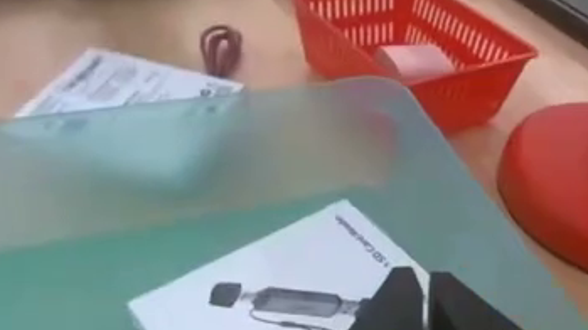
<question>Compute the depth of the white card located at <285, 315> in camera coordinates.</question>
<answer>23.9 centimetres.</answer>
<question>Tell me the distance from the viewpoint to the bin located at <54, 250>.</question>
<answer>29.5 centimetres.</answer>
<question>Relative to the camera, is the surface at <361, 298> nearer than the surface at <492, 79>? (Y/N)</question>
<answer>Y.</answer>
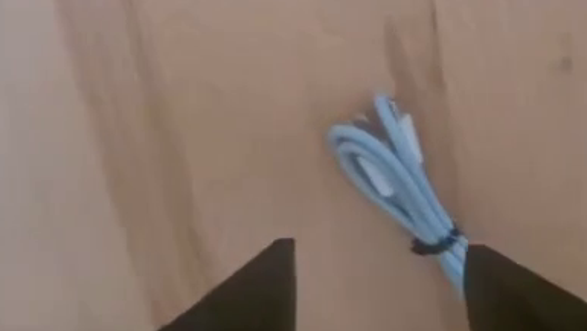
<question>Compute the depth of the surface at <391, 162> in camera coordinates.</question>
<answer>16.4 centimetres.</answer>
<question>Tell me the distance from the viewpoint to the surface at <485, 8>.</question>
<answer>16.8 centimetres.</answer>
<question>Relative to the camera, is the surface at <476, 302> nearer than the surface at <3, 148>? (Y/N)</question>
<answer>Y.</answer>
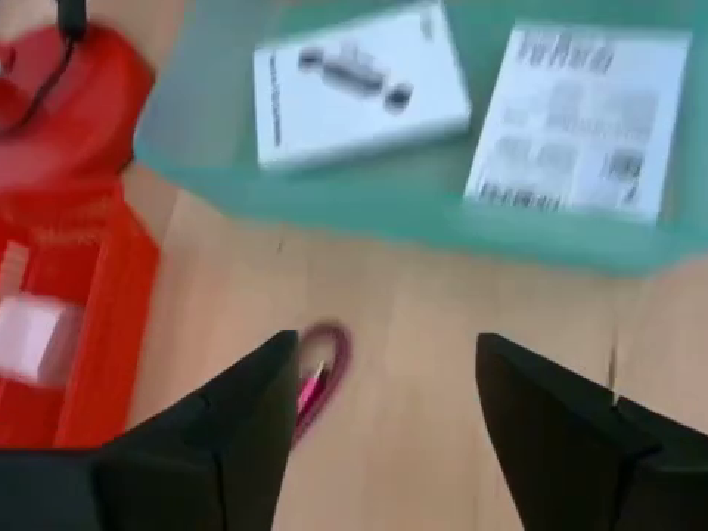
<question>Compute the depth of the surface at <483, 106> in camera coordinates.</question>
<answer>26.4 centimetres.</answer>
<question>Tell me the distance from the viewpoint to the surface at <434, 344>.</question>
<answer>22.4 centimetres.</answer>
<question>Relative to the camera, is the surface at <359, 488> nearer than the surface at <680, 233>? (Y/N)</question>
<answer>N.</answer>
